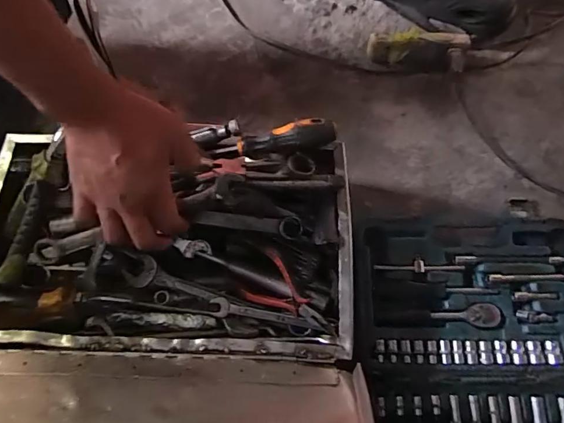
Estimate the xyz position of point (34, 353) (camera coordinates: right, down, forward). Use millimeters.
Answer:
(-229, 131, 388)

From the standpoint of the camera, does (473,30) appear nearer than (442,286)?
No

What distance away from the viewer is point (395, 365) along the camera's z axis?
0.467 meters

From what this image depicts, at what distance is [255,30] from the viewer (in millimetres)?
661

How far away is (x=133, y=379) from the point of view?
372 millimetres

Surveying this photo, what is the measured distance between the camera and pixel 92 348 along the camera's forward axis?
39.8 centimetres

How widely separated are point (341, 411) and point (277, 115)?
0.387 metres

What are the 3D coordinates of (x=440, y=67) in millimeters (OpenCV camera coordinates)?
(243, -221, 640)

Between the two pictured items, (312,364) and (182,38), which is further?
(182,38)

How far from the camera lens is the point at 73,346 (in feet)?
1.305

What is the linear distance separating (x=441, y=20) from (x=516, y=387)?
0.516 m

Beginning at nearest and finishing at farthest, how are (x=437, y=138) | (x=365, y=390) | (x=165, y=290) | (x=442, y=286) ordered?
(x=365, y=390), (x=165, y=290), (x=442, y=286), (x=437, y=138)

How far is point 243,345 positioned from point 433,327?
22.5cm

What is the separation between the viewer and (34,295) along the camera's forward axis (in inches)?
17.26

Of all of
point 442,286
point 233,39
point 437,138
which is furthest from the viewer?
point 233,39

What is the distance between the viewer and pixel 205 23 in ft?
2.211

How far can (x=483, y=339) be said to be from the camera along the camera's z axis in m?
0.477

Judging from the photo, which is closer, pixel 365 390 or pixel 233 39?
pixel 365 390

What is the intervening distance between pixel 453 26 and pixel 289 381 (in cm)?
57.9

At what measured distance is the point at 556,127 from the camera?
0.603 m

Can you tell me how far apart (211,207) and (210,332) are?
12.8cm

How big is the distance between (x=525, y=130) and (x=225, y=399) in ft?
1.787

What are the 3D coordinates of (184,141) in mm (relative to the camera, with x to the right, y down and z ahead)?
(-86, -62, 371)
